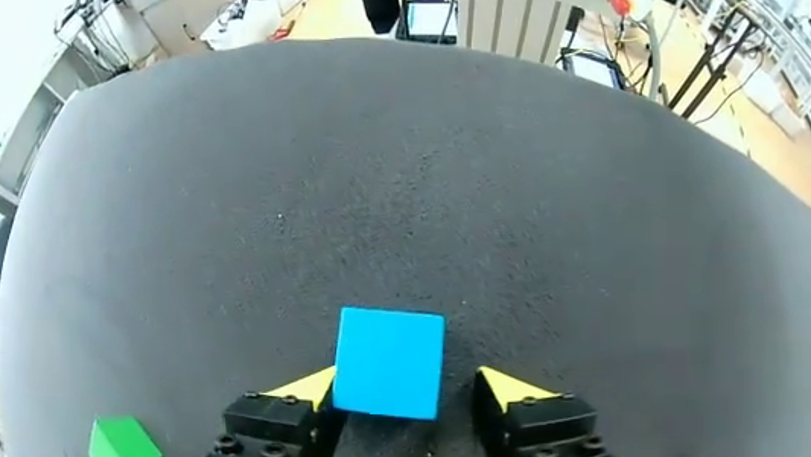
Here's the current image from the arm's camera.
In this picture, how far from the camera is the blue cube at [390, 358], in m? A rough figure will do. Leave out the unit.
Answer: 0.09
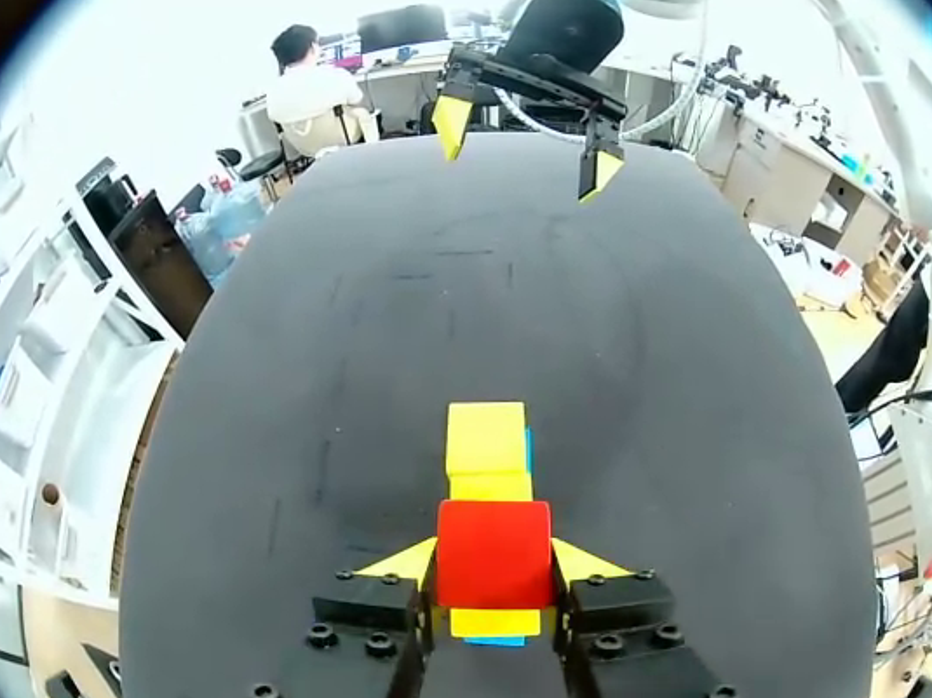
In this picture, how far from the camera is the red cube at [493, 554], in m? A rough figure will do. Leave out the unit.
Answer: 0.10
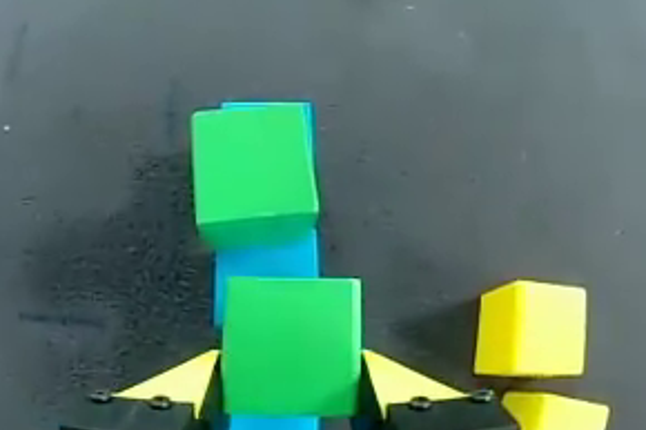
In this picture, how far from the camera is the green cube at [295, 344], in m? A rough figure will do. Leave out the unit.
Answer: 0.10
